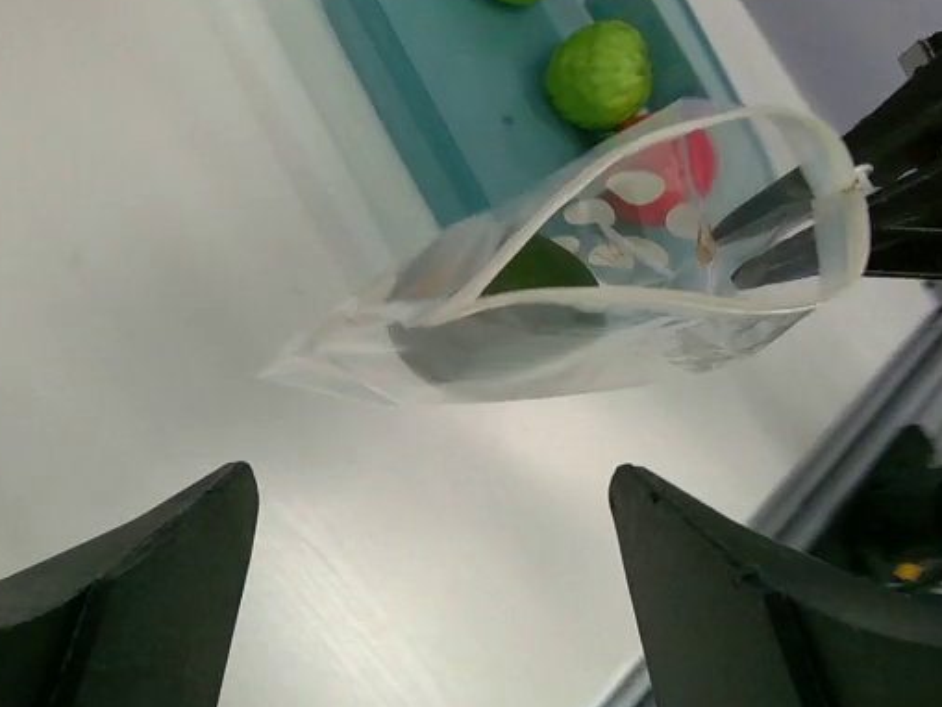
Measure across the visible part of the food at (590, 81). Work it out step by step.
True span ~ 7.0 cm
Edges: (552, 101), (647, 54)
Apparent span = sqrt((647 - 552)**2 + (101 - 54)**2) = 106 px
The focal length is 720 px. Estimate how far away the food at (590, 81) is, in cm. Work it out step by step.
Distance from the camera = focal length * true span / apparent span = 720 * 7.0 / 106 = 47.5 cm
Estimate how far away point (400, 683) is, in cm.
41.3
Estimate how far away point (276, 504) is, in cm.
40.8
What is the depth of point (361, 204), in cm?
47.0
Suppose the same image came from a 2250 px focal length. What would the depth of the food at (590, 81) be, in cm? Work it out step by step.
Distance from the camera = focal length * true span / apparent span = 2250 * 7.0 / 106 = 148.6 cm
